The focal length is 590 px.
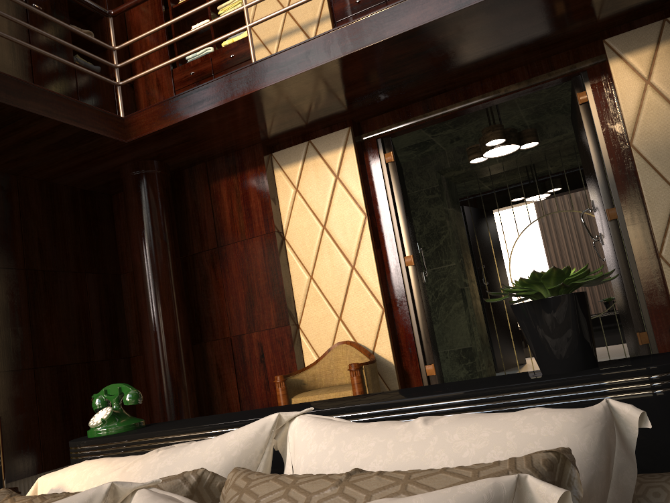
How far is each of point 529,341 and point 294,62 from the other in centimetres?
233

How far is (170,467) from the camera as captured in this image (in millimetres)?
1092

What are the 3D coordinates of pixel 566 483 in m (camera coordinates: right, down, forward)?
(0.27, 0.27, 0.70)

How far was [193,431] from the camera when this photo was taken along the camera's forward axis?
1388mm

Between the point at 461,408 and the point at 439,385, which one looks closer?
the point at 461,408

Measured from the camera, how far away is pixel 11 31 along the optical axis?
12.3 ft

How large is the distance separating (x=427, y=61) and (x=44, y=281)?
2701 millimetres

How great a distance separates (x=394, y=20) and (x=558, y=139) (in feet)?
8.14

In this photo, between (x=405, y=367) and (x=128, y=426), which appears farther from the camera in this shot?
(x=405, y=367)

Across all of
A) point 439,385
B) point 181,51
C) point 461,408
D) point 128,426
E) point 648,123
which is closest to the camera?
point 461,408

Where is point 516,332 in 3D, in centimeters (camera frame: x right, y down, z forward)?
(155, 69, 508)

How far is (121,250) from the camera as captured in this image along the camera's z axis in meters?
4.40

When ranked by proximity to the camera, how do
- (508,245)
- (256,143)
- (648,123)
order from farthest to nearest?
(508,245) > (256,143) > (648,123)

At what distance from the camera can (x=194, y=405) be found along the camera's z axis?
3738mm

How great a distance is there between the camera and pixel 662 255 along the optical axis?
9.71ft

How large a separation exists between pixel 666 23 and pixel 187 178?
3.03 meters

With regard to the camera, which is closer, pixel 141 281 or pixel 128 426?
pixel 128 426

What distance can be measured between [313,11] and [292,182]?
1147 mm

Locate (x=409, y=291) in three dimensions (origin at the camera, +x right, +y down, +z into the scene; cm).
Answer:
(46, 25, 367)

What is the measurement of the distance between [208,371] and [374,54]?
2293mm

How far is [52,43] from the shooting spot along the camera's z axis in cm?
404

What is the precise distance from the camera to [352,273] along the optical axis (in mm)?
3682

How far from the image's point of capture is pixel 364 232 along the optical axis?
3.67 m
